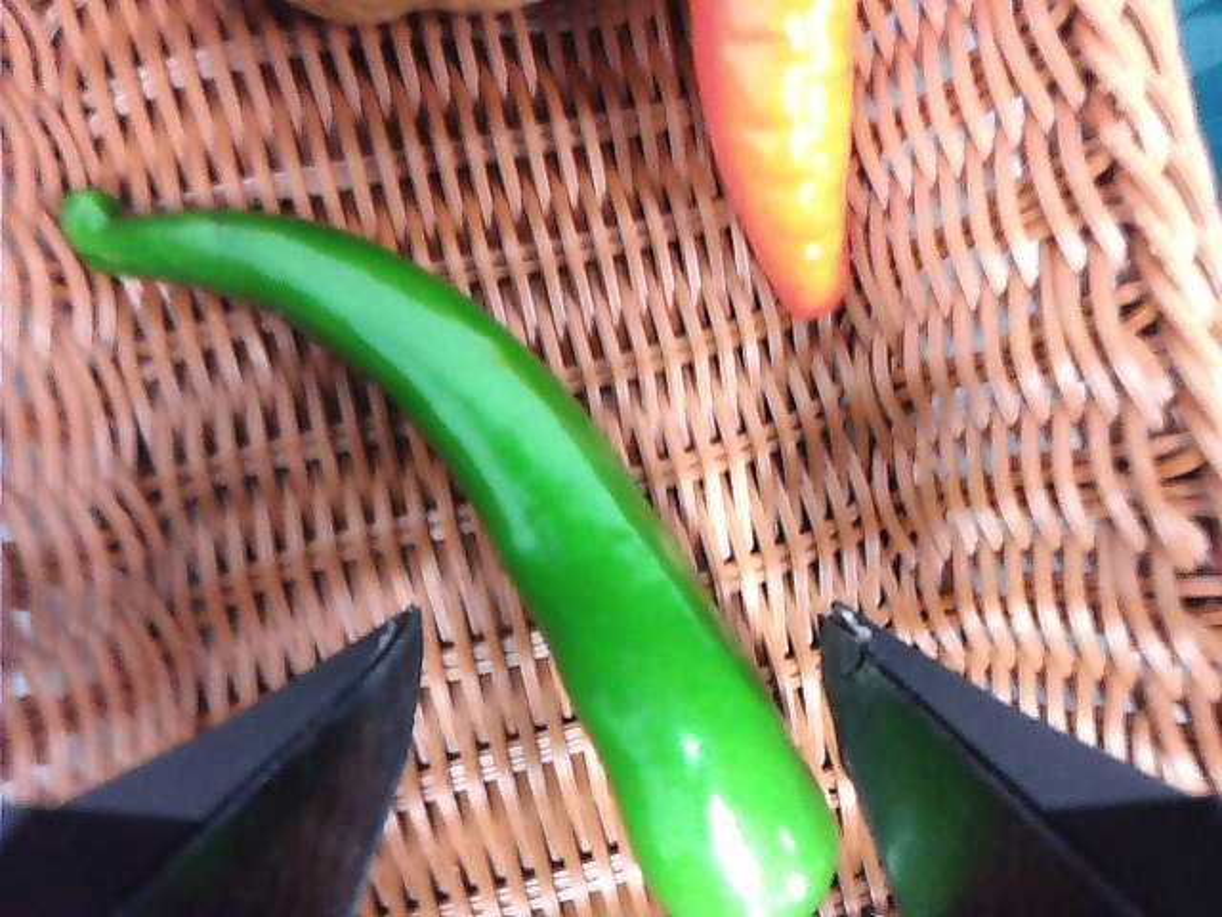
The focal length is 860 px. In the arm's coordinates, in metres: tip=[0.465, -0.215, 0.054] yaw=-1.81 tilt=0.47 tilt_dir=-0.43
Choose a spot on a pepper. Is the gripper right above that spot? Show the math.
Pepper: pixel (571, 545)
Spot straight below the gripper: (624, 635)
Error right in the picture: about -0.007 m
Error up in the picture: about 0.014 m
Picture right, in the arm's axes = (cos(yaw), sin(yaw)) = (cos(-1.81), sin(-1.81)) = (-0.237, -0.972)
Picture up, in the arm's axes = (-sin(yaw), cos(yaw)) = (0.972, -0.237)
Move = error right * picture right + error up * picture up = -0.007 * (-0.237, -0.972) + 0.014 * (0.972, -0.237) = (0.015, 0.003) m
Target = tip + move = (0.465, -0.215) + (0.015, 0.003) = (0.480, -0.212) m
Distance to move = sqrt(0.015^2 + 0.003^2) = 0.015 m
Lined up (within 0.02 m)? 0.015 < 0.02, so yes
